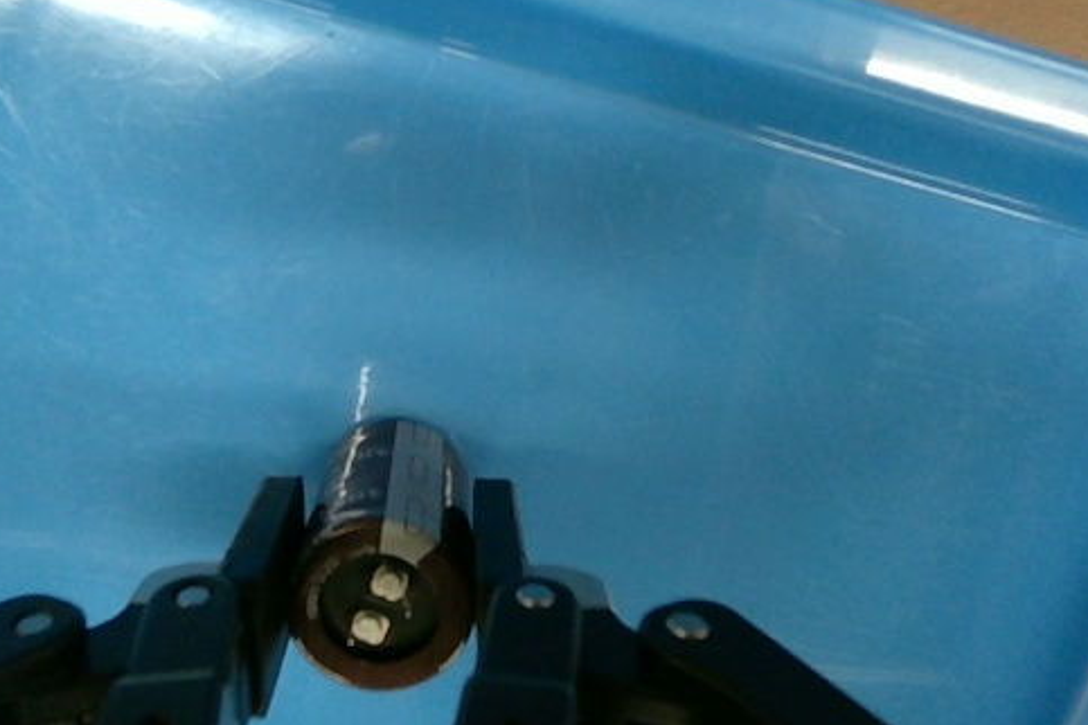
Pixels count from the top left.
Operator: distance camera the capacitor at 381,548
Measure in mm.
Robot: Around 133 mm.
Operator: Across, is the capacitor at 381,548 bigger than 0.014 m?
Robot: yes
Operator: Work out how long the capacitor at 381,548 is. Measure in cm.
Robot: It measures roughly 4.9 cm.
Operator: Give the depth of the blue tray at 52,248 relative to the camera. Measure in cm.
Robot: Approximately 16.8 cm.
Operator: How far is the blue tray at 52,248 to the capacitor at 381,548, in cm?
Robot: Looks like 8.7 cm.
